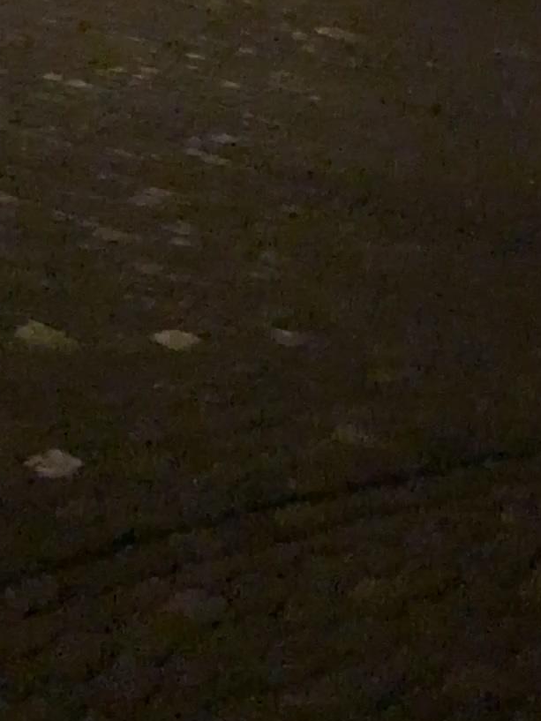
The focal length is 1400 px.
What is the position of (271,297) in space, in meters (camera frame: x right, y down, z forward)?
(0.00, -0.16, 3.53)

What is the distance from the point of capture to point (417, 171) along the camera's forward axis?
4.65 m

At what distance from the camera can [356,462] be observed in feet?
9.36

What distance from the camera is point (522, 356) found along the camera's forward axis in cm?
342

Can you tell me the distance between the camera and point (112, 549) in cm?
247

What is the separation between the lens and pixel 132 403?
116 inches

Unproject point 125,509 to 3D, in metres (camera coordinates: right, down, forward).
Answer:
(-0.26, 0.27, 2.59)

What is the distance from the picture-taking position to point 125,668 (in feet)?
7.18

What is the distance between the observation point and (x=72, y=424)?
2.84 m

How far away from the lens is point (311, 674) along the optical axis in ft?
7.28

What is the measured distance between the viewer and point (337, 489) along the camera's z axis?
9.02 feet
